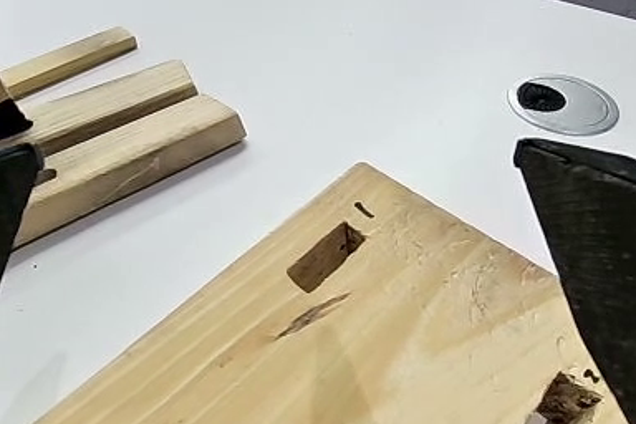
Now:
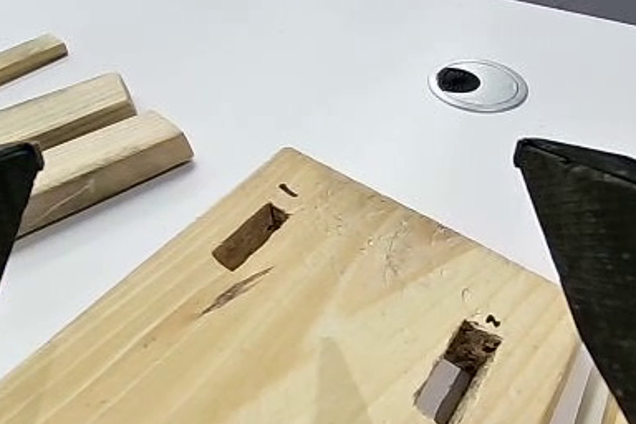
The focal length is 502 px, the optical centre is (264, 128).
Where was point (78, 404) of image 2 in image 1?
[156, 421]
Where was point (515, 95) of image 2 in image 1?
[605, 117]
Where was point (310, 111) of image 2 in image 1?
[381, 123]
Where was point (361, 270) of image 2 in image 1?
[446, 306]
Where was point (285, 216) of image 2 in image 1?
[361, 237]
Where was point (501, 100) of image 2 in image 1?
[588, 122]
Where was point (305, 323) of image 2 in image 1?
[386, 359]
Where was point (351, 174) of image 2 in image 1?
[426, 194]
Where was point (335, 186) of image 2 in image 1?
[414, 209]
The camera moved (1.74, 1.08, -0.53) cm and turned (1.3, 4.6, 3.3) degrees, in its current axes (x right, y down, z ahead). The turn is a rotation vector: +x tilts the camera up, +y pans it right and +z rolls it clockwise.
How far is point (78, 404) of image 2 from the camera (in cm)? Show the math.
Same point in image 1: (156, 421)
Lens distortion: small
With the camera's turn undone = (156, 421) rotated by (-1.3, -4.6, -3.3) degrees = (129, 450)
Disparity in x = 129 − 78 = 51 px
Pixels from centre = 129 − 264 = -135 px
Depth = (focal length × move right − pixels from centre × move ahead) ÷ disparity = (502 × 1.74 − (-135) × (-0.53)) ÷ 51 = (873.48 − 71.55) ÷ 51 = 801.93 ÷ 51 = 15.7 cm
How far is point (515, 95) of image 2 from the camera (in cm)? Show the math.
Same point in image 1: (605, 117)
Lens distortion: small
With the camera's turn undone = (605, 117) rotated by (-1.3, -4.6, -3.3) degrees = (548, 111)
Disparity in x = 548 − 515 = 33 px
Pixels from centre = 548 − 264 = 284 px
Depth = (focal length × move right − pixels from centre × move ahead) ÷ disparity = (502 × 1.74 − 284 × (-0.53)) ÷ 33 = (873.48 − (-150.52)) ÷ 33 = 1024 ÷ 33 = 31.0 cm
